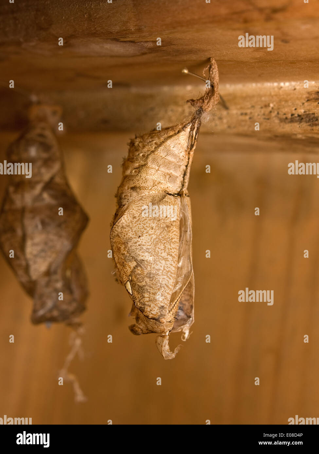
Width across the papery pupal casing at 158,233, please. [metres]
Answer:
0.013 meters
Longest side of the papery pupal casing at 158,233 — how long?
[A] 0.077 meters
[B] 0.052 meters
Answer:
B
